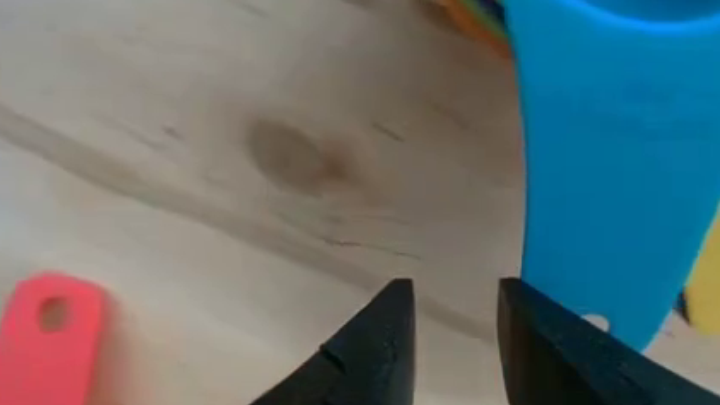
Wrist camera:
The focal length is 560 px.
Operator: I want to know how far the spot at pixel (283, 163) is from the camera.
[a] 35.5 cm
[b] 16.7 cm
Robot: [b] 16.7 cm
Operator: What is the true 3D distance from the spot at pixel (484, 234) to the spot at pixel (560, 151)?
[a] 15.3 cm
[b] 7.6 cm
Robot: [b] 7.6 cm
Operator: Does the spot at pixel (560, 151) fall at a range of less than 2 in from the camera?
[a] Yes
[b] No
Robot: [b] No
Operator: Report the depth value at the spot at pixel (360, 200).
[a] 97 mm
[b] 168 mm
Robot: [b] 168 mm
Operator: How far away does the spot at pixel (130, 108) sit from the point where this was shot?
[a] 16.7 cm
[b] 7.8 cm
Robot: [a] 16.7 cm
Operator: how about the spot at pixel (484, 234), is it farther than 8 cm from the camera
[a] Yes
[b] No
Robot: [a] Yes
